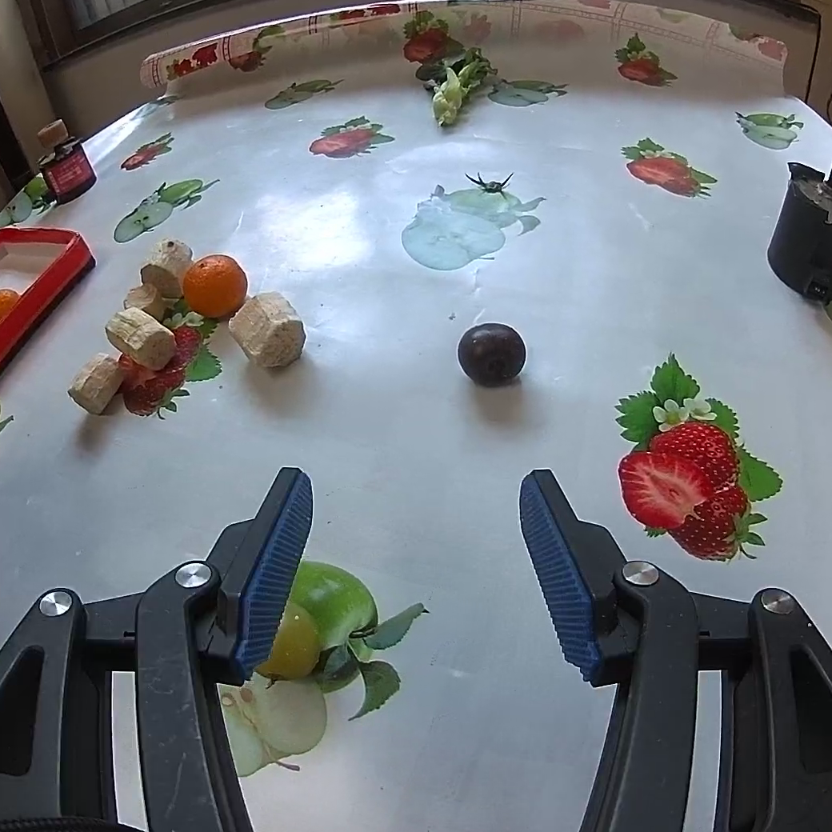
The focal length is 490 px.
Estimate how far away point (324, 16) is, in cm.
48.7
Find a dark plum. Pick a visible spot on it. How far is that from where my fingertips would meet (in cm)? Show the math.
Where the fingertips would meet: pixel (417, 488), depth ≈ 12.9 cm
Dark plum: pixel (491, 352), depth ≈ 19.9 cm
Ahead = object depth - fingertip depth = 19.9 - 12.9 = 7.0 cm
Right of the fingertips ≈ 3.1 cm
Down from the fingertips ≈ -3.7 cm
Total distance = √(ahead² + right² + down²) = √(7.0² + 3.1² + (-3.7)²) = 8.5 cm
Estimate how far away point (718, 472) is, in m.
0.168
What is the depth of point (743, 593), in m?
0.134
